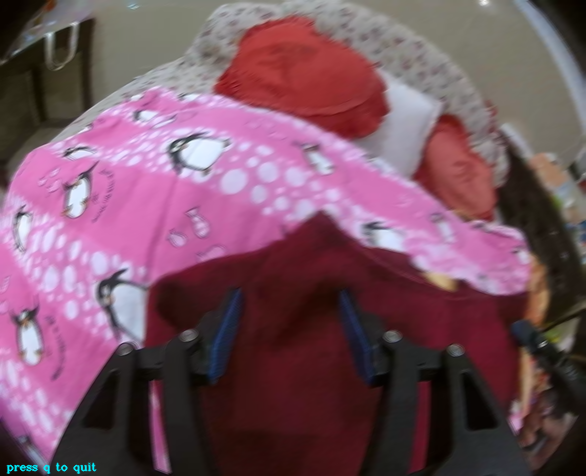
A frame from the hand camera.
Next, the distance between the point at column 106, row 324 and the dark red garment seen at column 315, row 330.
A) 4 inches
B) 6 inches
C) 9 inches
B
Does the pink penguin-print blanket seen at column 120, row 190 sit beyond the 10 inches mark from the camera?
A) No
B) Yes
A
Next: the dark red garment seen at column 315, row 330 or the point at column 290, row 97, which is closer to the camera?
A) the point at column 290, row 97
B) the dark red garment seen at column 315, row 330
B
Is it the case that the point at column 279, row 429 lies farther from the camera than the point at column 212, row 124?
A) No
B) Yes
A
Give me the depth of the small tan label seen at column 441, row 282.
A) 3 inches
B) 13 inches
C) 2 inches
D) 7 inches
D
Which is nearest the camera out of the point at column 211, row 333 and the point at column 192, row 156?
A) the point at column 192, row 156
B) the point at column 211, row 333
B
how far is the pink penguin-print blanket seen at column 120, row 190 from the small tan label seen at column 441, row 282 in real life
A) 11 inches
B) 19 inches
A
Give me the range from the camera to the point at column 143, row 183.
6 inches.
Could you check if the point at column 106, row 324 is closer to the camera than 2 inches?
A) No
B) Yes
A
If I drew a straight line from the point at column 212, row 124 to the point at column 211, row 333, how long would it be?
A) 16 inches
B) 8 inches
B
